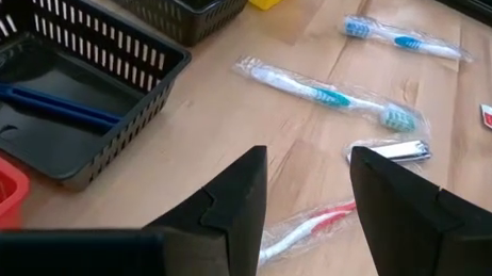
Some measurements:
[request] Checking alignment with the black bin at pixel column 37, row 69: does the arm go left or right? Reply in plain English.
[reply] To reach the black bin at pixel column 37, row 69, the hand has to go left.
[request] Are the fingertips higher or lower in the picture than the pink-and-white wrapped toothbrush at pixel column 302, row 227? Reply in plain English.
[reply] The fingertips are higher in the picture.
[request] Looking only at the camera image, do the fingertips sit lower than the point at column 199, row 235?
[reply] No.
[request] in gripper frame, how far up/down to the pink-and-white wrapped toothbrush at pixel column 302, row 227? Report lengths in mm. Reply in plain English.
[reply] The up/down offset of the pink-and-white wrapped toothbrush at pixel column 302, row 227 from the tool axis, in the gripper frame, is 103 mm down.
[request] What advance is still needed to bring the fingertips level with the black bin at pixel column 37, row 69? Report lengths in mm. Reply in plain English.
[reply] The remaining forward travel before the fingers are even with the black bin at pixel column 37, row 69 is 149 mm.
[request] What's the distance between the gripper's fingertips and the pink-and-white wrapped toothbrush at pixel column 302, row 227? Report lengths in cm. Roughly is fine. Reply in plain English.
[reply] The separation between the fingertips and the pink-and-white wrapped toothbrush at pixel column 302, row 227 measures 14 cm.
